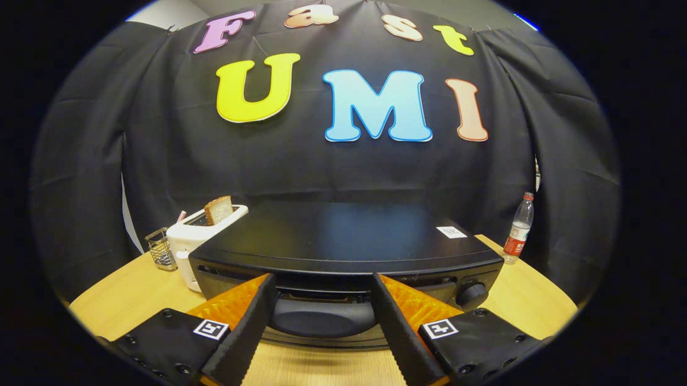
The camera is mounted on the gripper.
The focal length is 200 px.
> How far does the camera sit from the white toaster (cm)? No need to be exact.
24cm
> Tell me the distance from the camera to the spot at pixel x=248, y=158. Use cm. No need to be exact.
58cm
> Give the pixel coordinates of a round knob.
x=473, y=293
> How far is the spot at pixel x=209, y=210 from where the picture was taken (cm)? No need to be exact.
35cm
